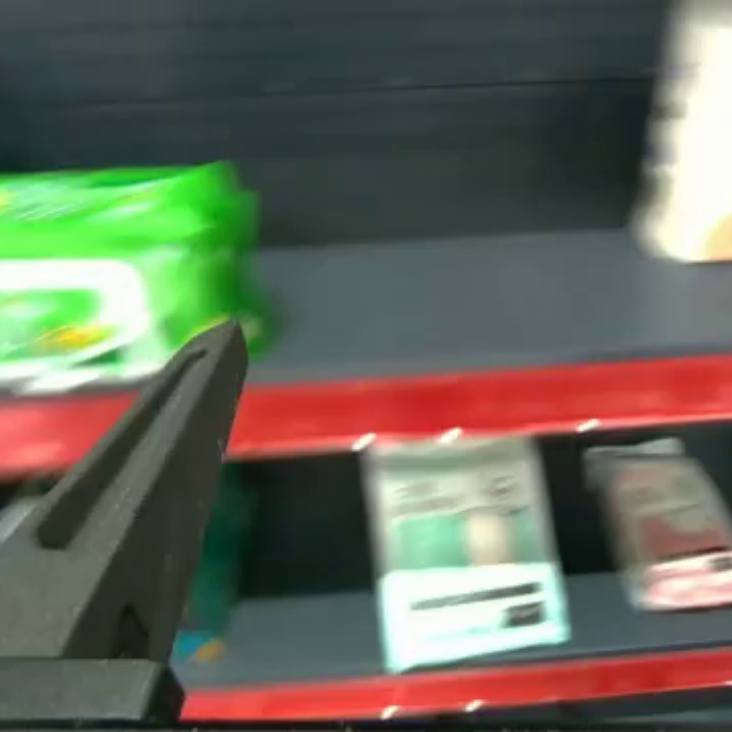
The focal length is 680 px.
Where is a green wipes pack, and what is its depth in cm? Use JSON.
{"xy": [33, 275], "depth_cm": 31.7}
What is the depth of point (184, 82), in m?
0.56
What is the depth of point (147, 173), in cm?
33.6
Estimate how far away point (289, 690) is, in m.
0.66
